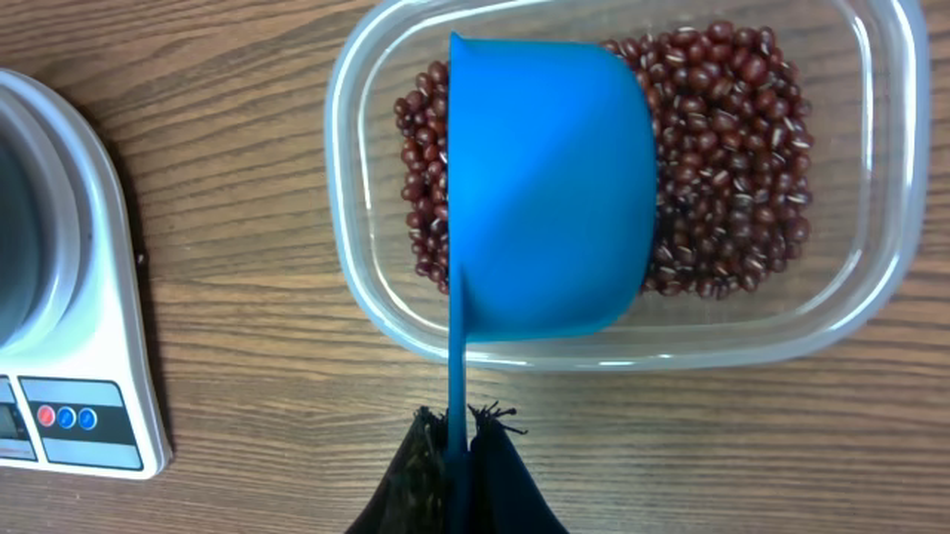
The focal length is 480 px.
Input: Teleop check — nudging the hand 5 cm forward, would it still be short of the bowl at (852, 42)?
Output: Yep
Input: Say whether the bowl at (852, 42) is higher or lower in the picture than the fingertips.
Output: Higher
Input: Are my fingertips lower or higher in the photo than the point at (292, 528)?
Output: Higher
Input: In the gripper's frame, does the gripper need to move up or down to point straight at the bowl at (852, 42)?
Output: Up
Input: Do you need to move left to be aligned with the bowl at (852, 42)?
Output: Nope
